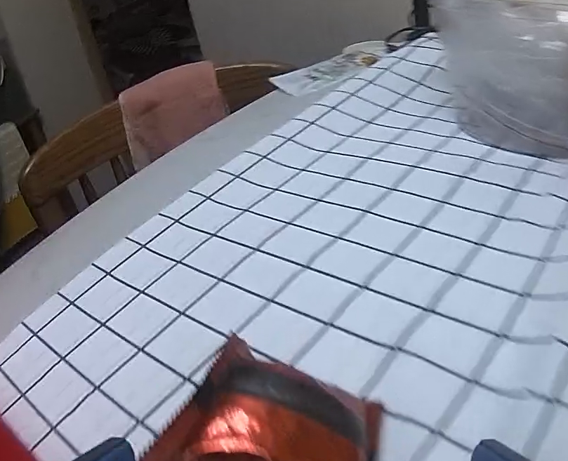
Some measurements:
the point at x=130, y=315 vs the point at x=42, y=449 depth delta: 87 millimeters.
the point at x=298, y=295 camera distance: 333 millimeters.
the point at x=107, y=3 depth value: 3299 millimeters.
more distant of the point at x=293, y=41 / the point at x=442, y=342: The point at x=293, y=41.
